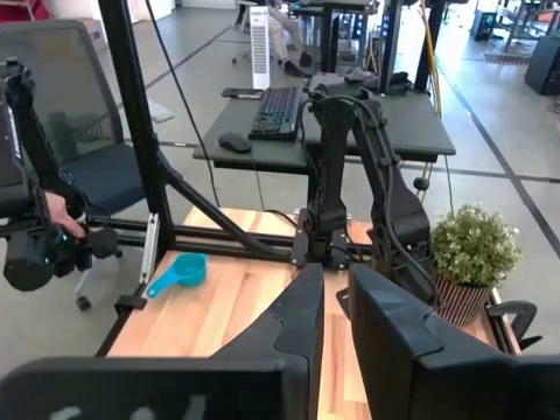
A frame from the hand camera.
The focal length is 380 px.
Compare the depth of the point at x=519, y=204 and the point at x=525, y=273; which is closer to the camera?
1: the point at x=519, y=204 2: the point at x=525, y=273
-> 2
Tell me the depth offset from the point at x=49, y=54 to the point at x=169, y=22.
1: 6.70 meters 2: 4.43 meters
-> 2
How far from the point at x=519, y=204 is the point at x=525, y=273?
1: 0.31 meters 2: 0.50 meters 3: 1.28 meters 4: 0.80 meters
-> 4
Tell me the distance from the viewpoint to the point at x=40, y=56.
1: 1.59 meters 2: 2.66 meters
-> 1
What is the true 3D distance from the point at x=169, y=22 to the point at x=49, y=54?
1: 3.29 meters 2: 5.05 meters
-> 2
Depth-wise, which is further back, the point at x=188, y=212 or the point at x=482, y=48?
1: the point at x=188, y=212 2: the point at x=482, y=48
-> 2
